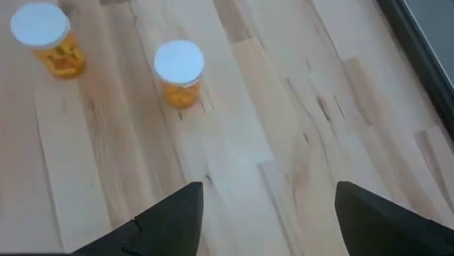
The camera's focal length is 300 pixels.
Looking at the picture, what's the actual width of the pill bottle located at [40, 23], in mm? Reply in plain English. A grasp on the pill bottle located at [40, 23] requires a jaw opening of about 43 mm.
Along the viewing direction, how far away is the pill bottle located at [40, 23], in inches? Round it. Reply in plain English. The distance from the camera to the pill bottle located at [40, 23] is 10 in.
